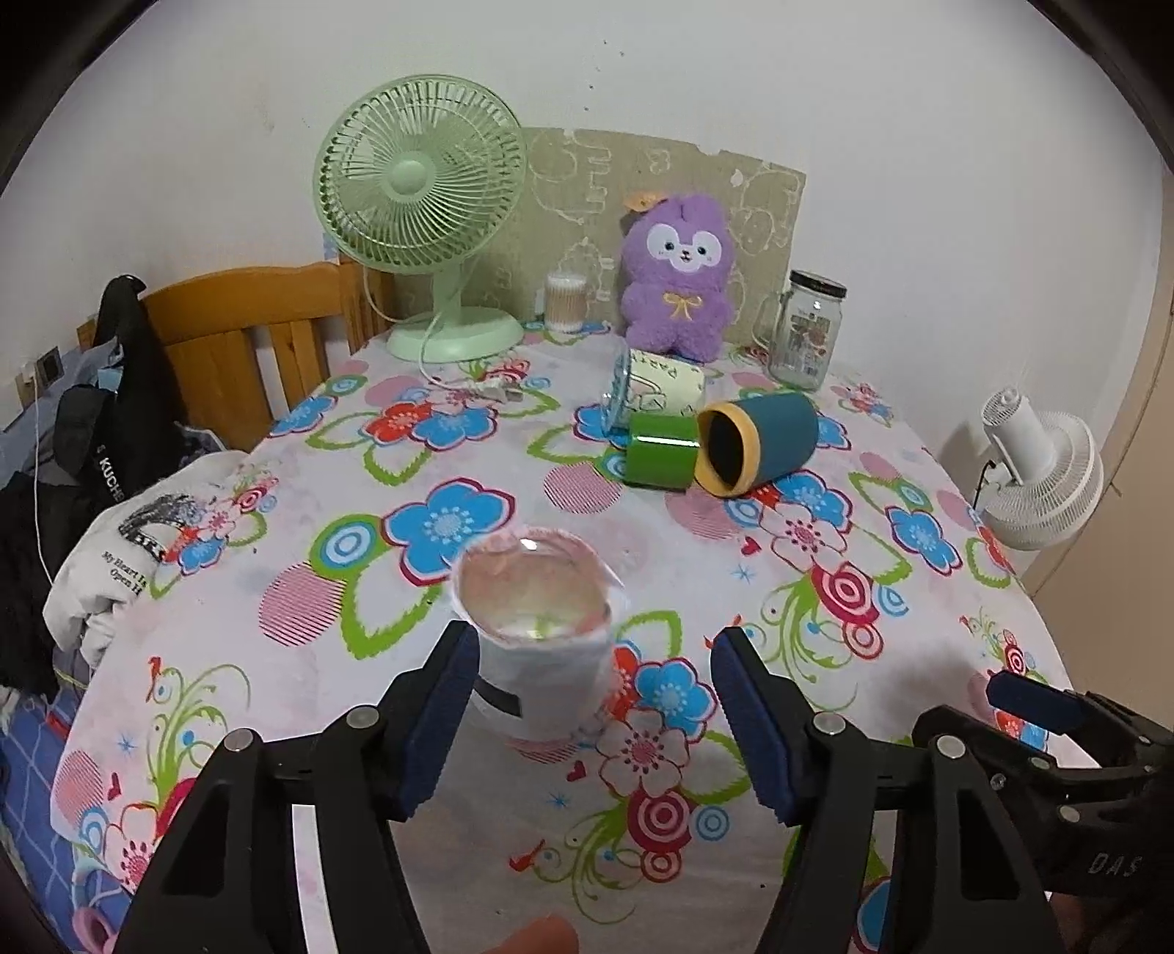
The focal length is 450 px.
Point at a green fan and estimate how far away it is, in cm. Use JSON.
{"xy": [422, 170], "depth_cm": 29.6}
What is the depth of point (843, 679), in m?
0.21
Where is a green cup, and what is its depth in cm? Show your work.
Position in the image: (666, 445)
Edge pixels: (660, 488), (666, 415)
Size in the image = √((666 − 660)² + (488 − 415)²) = 73 px
Physical size ≈ 5.0 cm
Distance = focal length × physical size / size in the image = 450 × 5.0 / 73 = 30.8 cm
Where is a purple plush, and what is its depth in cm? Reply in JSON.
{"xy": [679, 253], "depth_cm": 46.2}
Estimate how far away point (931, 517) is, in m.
0.33
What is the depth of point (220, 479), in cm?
46.2
